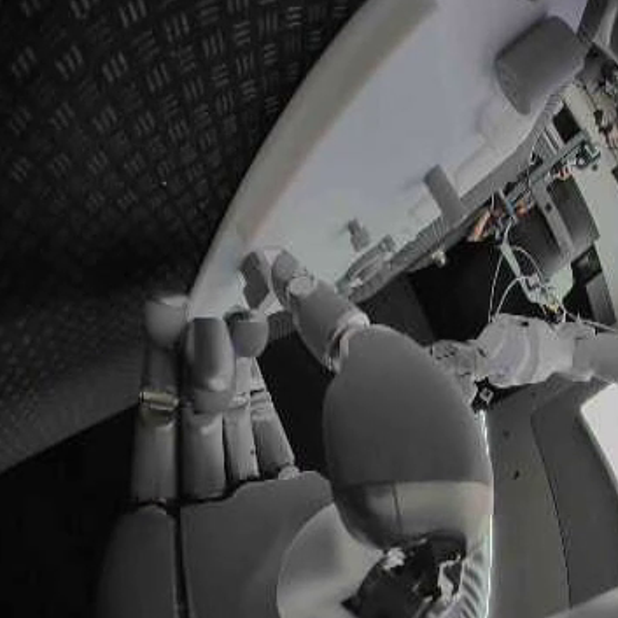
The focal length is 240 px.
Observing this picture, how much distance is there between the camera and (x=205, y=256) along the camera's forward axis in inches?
4.81

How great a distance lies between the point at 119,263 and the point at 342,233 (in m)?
0.132

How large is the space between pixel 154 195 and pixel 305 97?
0.203 ft

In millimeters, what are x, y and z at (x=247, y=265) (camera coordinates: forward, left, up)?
(137, 36, 21)

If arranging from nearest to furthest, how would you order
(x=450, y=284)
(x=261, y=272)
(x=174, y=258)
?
1. (x=174, y=258)
2. (x=261, y=272)
3. (x=450, y=284)

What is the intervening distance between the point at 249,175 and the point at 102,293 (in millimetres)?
82

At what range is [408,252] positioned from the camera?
0.551m

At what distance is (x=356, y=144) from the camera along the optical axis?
0.288 feet

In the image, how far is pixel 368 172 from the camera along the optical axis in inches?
4.36

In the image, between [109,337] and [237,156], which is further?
[109,337]

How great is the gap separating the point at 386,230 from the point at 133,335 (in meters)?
0.258

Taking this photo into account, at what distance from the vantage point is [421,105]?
8.6cm

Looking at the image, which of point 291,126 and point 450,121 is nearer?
point 291,126

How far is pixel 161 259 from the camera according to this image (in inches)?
4.00

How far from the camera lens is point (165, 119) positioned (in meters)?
0.056

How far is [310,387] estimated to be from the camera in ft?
2.922

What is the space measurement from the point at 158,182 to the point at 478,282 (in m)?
2.863

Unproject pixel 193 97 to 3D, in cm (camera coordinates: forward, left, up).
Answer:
(5.6, 3.4, 5.3)

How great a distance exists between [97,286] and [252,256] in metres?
0.085

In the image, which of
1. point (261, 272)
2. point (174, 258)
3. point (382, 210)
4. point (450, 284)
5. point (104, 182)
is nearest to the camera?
point (104, 182)

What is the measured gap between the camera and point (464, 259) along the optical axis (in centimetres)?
231.0

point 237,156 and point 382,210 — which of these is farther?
point 382,210

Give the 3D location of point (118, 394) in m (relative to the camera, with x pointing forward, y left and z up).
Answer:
(0.172, 0.182, -0.061)
